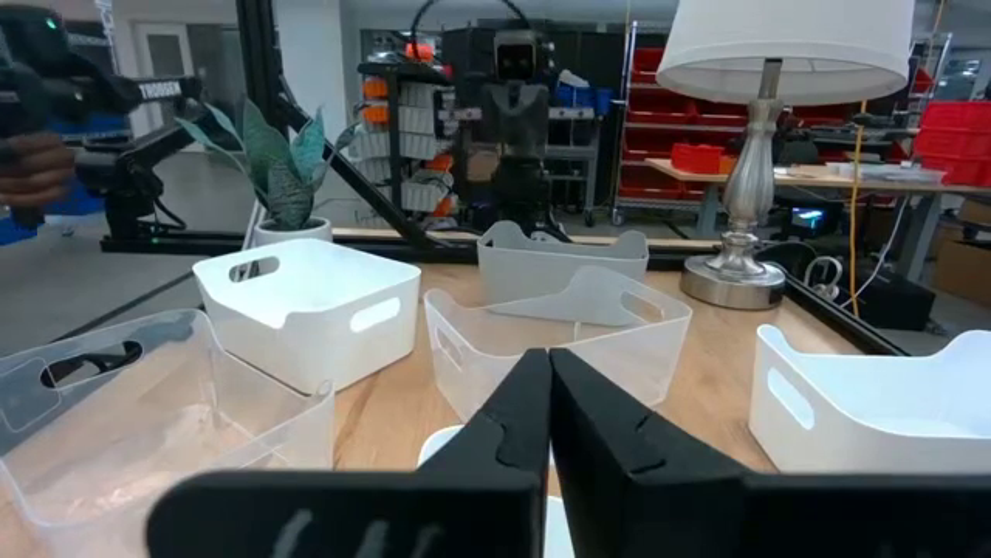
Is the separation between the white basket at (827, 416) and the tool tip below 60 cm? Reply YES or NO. YES
